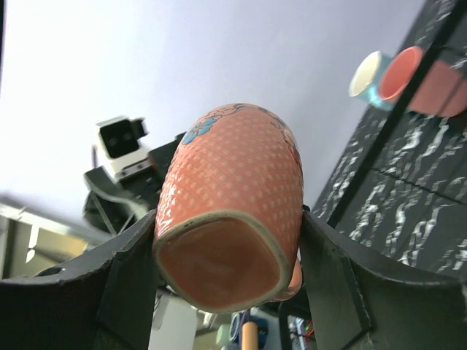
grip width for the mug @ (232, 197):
0.06 meters
